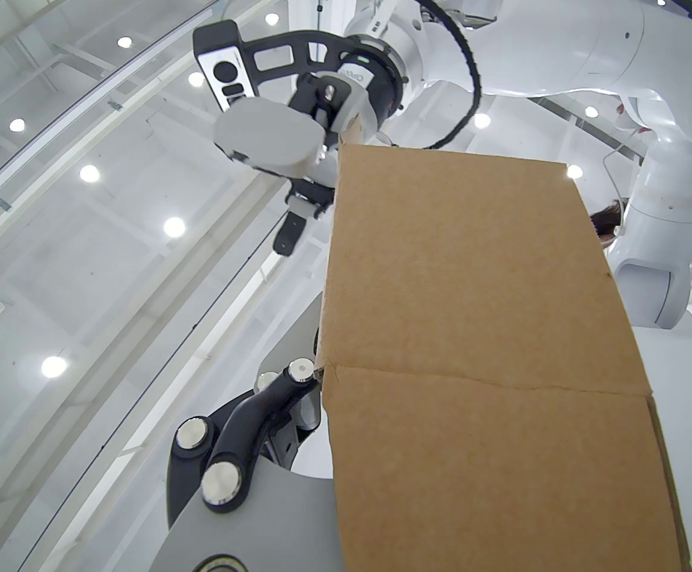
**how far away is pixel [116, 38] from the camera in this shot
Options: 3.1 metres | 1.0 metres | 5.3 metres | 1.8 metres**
3.1 metres

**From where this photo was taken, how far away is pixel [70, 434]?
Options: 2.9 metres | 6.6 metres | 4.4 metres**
2.9 metres

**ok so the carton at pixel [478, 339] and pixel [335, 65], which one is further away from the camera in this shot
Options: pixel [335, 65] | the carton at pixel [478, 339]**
pixel [335, 65]

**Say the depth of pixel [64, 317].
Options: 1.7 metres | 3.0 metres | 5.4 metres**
3.0 metres

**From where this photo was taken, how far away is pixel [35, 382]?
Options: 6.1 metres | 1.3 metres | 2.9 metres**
2.9 metres

